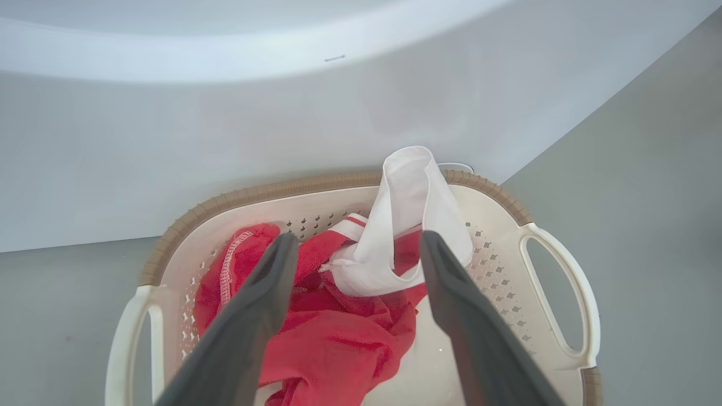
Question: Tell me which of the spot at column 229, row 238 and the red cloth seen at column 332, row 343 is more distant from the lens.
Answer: The spot at column 229, row 238 sits farther back.

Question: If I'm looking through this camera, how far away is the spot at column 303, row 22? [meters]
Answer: The depth is 0.151 meters.

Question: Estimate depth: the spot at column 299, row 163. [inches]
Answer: Somewhere near 9.3 inches.

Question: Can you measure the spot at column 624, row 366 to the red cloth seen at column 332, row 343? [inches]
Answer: Best guess: 17.2 inches.

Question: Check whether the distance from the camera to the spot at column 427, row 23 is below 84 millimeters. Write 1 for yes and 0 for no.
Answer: 0

